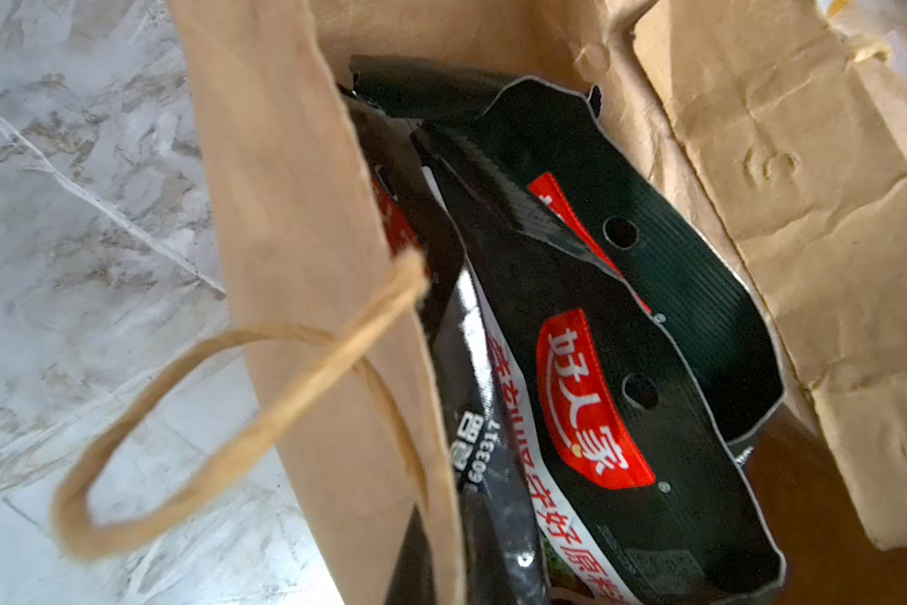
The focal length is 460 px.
Q: Quick check: is the twisted paper handle at pixel (89,539) within 0.2 m of the fingertips on the gripper, as the crow flies?
A: No.
Q: In image coordinates, must the twisted paper handle at pixel (89,539) move up or down to reach the brown paper bag at pixel (800,115)?
A: Up.
Q: Would getting the brown paper bag at pixel (800,115) to the twisted paper handle at pixel (89,539) involve moving it closer to the camera or farther from the camera?
A: Farther.
Q: Which way must the twisted paper handle at pixel (89,539) move to reach the brown paper bag at pixel (800,115), left or right?
A: Right.
